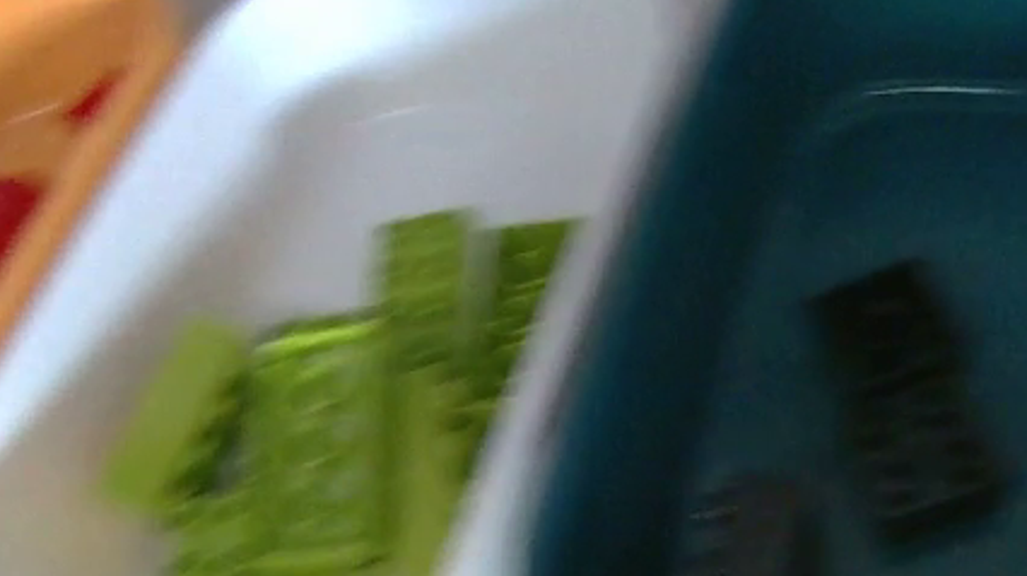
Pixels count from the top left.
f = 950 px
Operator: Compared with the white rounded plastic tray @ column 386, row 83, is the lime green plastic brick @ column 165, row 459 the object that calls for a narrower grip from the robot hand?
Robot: yes
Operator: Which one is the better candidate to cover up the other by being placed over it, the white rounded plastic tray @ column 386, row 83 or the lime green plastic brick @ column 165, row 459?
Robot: the white rounded plastic tray
